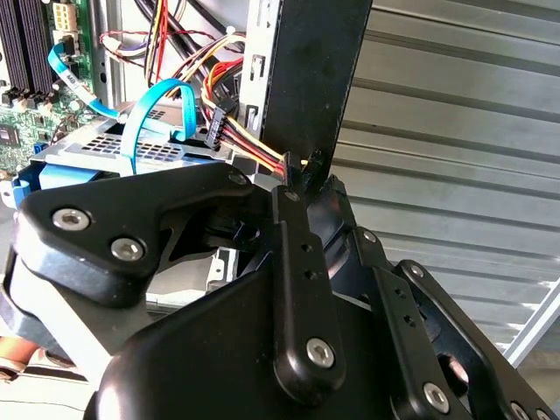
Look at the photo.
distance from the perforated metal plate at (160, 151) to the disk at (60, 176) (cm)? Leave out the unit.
5.9

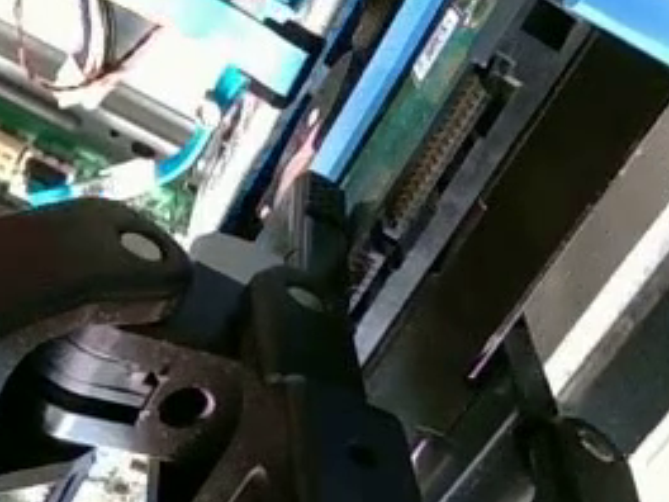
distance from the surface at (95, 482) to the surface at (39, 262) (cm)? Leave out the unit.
32.6

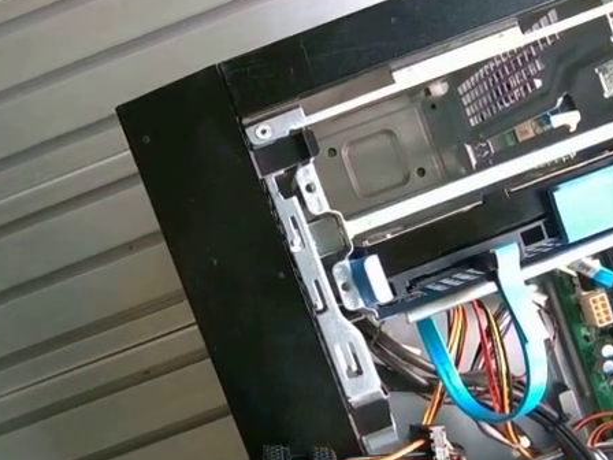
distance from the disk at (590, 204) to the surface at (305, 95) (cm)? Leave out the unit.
10.6

